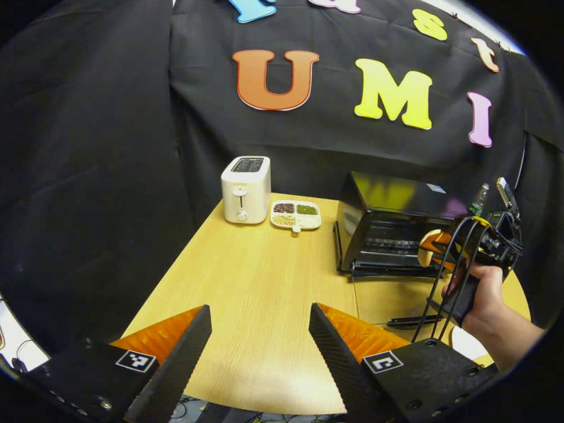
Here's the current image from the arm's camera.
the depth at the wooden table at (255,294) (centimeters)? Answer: 40.3cm.
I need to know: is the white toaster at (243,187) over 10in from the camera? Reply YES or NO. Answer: YES.
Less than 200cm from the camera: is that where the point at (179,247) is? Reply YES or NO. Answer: YES.
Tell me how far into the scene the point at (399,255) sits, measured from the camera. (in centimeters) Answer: 45.0cm.
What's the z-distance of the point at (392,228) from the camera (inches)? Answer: 21.9in.
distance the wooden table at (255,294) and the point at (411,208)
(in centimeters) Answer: 36.8cm.
